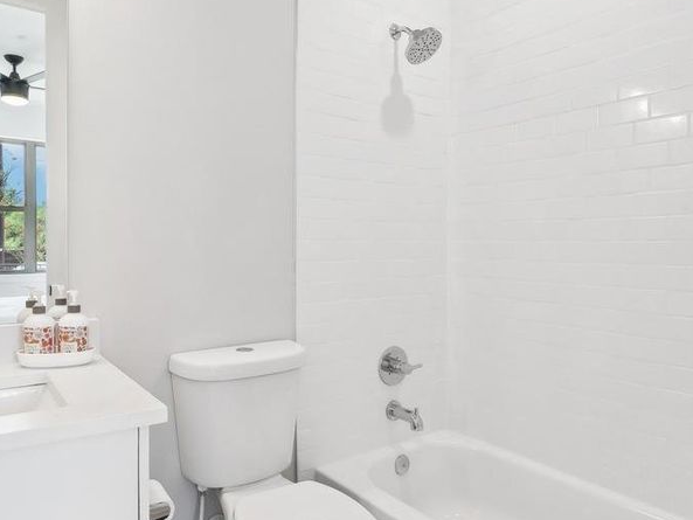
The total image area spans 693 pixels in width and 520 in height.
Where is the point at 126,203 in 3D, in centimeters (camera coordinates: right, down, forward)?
(-66, -17, 162)

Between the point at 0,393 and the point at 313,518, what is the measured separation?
0.84 metres

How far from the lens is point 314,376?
2013 millimetres

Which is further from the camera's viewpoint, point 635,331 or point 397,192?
point 397,192

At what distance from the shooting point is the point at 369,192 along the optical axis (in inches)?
85.0

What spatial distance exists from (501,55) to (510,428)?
1.44 metres

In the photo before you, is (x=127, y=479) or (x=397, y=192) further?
(x=397, y=192)

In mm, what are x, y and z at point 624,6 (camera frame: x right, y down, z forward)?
(880, -807, 1901)

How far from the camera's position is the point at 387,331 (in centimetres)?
221

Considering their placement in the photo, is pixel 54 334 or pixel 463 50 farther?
pixel 463 50

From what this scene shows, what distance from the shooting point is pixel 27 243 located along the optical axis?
1.47 meters

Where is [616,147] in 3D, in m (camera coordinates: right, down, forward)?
(0.86, -0.36, 1.90)

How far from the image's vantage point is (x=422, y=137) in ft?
7.67

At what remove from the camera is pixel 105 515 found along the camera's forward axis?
1041 mm

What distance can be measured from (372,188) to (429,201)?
31 cm

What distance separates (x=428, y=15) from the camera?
238 centimetres

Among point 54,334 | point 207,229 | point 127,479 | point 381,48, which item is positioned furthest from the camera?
point 381,48

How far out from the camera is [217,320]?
1816 millimetres

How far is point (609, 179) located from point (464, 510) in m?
1.31

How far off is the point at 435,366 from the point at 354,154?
0.94 m

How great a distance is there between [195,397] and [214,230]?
538 mm

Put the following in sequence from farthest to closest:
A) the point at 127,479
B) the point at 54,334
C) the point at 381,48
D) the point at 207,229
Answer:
the point at 381,48
the point at 207,229
the point at 54,334
the point at 127,479

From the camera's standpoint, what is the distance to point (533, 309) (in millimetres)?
2143
